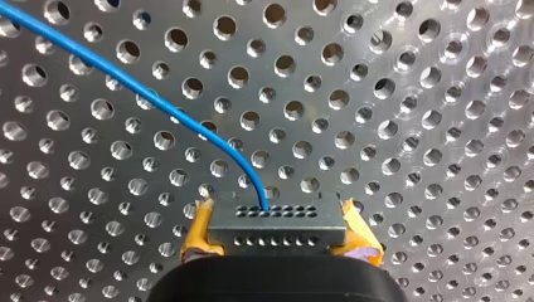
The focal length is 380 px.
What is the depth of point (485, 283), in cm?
22.7
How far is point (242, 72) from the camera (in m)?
0.17
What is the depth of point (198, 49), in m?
0.15
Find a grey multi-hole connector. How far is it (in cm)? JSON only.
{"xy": [294, 229], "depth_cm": 11.1}
